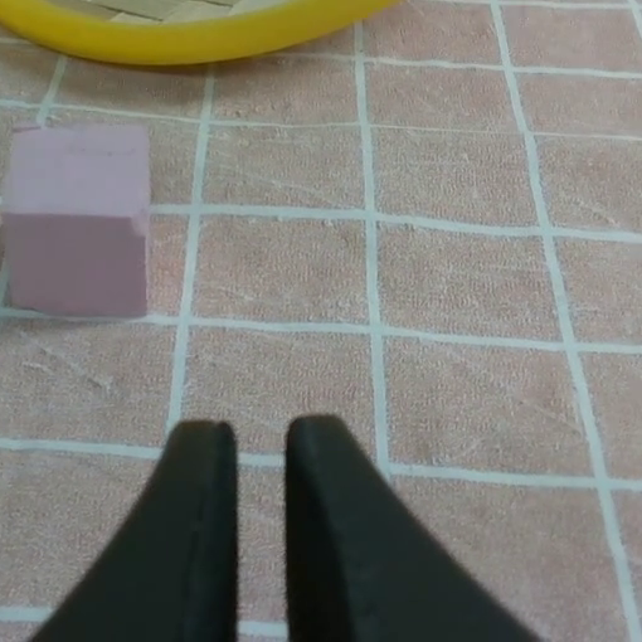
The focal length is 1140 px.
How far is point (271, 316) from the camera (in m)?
0.284
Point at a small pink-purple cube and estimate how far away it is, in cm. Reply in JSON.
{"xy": [78, 219], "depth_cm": 26.2}
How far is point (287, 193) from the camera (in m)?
0.317
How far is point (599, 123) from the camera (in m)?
0.342
